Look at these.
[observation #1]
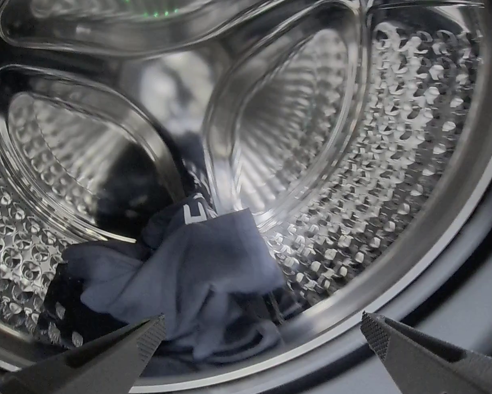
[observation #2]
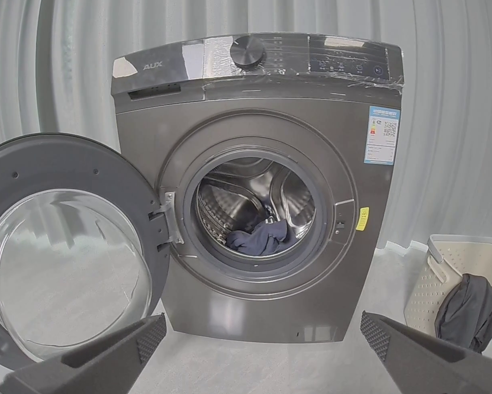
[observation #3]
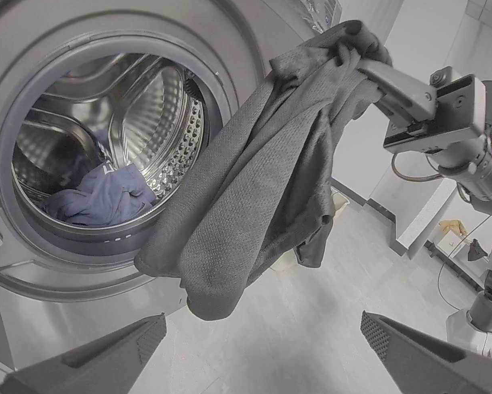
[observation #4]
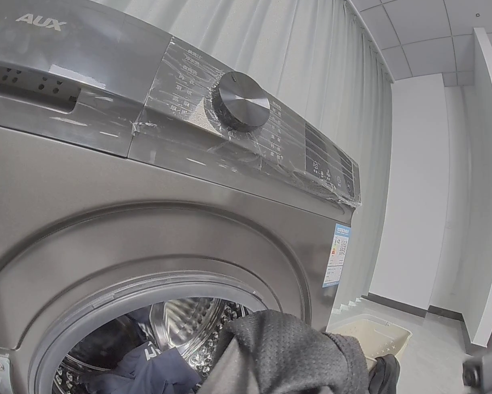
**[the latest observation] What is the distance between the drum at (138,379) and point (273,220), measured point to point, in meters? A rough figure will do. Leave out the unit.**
0.40

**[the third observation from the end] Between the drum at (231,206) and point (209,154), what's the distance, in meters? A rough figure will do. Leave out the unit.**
0.39

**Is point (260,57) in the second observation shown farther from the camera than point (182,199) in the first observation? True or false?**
true

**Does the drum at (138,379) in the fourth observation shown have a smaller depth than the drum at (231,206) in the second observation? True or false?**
true

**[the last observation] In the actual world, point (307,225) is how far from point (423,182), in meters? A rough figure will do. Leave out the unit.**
2.37

